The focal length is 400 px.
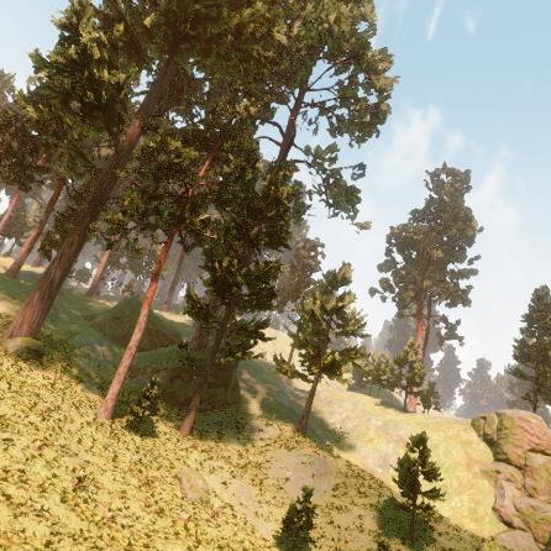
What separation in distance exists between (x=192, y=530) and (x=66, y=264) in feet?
69.2

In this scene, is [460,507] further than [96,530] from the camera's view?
Yes

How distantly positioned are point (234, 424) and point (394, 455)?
1675cm

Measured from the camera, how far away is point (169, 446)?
1059 inches

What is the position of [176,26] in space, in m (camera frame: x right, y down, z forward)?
(-8.72, -21.81, 32.16)

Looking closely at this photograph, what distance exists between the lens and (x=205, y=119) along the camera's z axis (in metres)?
34.4

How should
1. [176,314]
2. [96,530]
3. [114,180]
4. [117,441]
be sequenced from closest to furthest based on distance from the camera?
[96,530], [117,441], [114,180], [176,314]

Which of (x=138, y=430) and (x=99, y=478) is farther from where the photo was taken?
(x=138, y=430)

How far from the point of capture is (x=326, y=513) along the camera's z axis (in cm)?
2729

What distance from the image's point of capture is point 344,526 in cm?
2650

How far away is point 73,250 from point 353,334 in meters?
26.8

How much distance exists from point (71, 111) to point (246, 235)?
1744cm

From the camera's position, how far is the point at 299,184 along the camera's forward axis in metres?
44.8

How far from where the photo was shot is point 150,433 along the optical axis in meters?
27.2

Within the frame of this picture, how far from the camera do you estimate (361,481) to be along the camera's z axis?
3253cm

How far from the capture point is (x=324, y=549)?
2417 centimetres

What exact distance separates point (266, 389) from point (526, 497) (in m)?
24.1

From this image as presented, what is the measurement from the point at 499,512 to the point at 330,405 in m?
19.3

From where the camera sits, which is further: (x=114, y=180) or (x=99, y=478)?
(x=114, y=180)

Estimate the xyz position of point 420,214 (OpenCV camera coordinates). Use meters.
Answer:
(26.07, -11.46, 73.33)

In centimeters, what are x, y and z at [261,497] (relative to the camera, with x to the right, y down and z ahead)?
(-102, 1366, 2599)

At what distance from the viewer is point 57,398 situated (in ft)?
75.3

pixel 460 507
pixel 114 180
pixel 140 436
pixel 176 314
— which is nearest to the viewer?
pixel 140 436
